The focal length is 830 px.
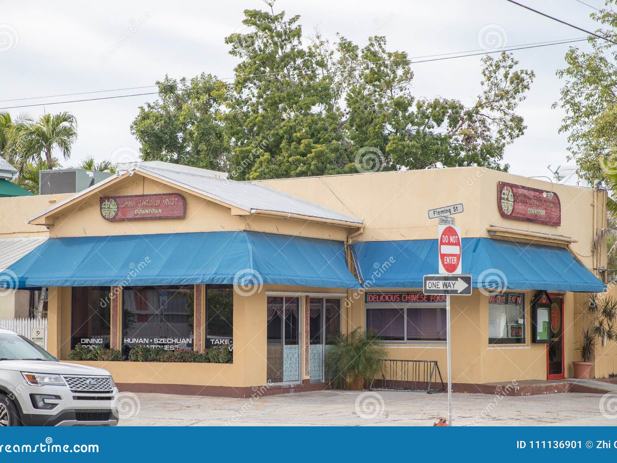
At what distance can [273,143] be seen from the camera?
3803cm

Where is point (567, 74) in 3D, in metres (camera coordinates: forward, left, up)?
(36.99, -11.55, 6.98)

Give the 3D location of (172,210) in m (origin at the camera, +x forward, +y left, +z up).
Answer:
(20.27, 3.33, 0.51)

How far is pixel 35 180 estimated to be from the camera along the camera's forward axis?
3723 cm

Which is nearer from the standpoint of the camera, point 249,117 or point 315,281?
point 315,281

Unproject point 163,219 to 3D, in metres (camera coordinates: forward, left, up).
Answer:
(20.46, 3.58, 0.30)

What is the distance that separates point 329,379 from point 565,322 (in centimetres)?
794

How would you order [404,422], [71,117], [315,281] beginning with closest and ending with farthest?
[404,422]
[315,281]
[71,117]

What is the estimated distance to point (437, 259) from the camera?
69.9 feet

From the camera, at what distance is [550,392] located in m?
21.9

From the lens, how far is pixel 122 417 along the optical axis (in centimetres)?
1469

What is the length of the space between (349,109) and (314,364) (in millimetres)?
21678

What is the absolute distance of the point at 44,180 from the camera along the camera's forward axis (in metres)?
27.9

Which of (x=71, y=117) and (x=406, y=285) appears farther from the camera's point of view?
(x=71, y=117)

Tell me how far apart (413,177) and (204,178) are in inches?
228

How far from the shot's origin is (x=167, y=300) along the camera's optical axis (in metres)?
20.4

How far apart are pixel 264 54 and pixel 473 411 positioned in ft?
86.4

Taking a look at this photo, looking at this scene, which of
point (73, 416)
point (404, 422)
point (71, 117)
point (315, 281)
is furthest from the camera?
point (71, 117)

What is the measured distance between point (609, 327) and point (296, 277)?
11.8 metres

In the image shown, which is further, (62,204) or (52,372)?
(62,204)

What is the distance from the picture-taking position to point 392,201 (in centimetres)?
2244

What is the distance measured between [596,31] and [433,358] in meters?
20.3

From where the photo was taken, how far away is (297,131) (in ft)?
122
